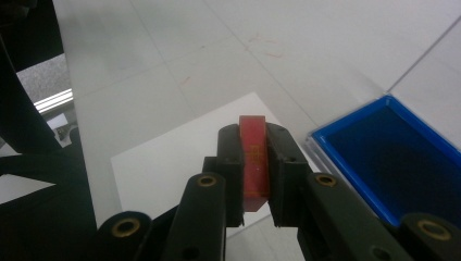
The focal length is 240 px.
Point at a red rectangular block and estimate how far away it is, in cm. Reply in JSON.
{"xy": [251, 123], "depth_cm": 10.4}
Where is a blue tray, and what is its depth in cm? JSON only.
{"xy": [397, 161], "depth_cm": 17.3}
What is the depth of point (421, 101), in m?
0.218
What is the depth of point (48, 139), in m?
0.404
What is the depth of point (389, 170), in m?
0.170
